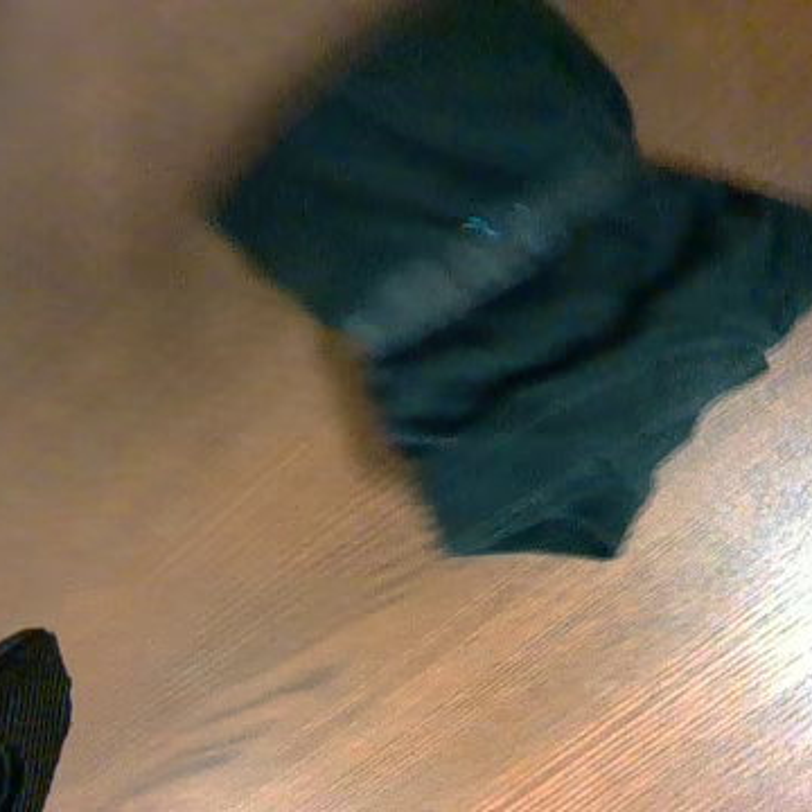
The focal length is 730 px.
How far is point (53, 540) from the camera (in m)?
0.262
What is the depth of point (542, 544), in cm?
24.1
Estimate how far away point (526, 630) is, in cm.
24.5
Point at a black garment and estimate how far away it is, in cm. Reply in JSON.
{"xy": [565, 285], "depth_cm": 22.8}
